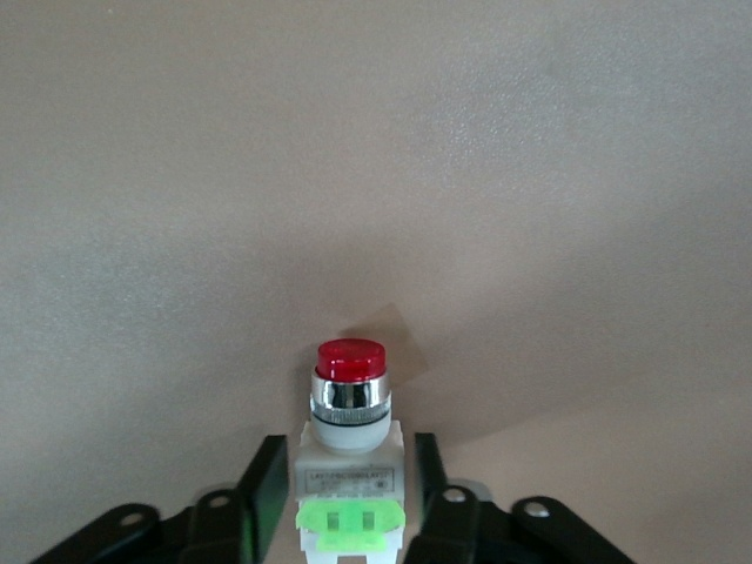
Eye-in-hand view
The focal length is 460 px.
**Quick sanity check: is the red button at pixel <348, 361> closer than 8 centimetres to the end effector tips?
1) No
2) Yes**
2)

